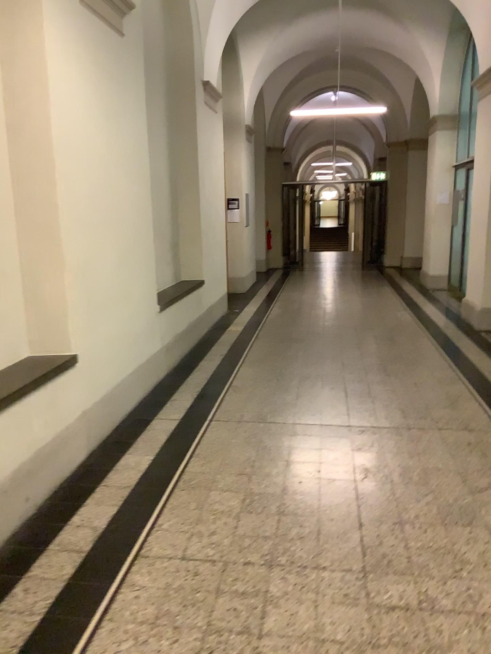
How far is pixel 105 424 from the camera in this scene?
12.6ft

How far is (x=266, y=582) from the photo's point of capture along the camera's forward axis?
89.5 inches

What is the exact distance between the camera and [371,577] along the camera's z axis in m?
2.29

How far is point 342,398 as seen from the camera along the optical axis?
445cm

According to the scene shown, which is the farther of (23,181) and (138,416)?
(138,416)

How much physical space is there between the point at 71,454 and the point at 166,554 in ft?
3.65

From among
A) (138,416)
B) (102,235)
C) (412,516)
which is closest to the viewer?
(412,516)

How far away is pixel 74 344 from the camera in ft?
10.8

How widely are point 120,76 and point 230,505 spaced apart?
3118mm

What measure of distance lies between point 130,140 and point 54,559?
3095mm

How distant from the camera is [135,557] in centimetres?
245

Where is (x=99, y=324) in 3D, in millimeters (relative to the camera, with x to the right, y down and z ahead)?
(-979, 31, 3684)

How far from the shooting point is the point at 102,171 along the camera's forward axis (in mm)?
3695

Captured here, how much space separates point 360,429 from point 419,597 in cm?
170

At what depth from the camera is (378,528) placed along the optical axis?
2635 mm

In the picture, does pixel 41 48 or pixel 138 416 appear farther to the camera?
pixel 138 416

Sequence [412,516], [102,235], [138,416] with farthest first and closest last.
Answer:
[138,416] > [102,235] > [412,516]

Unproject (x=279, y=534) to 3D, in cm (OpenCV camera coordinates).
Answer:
(16, 103, 261)

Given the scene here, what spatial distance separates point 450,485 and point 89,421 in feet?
7.33

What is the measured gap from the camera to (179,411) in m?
4.25

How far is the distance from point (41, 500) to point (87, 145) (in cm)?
214

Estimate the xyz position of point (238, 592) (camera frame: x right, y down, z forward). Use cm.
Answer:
(-3, 111, 221)

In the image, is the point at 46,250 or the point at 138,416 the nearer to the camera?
the point at 46,250
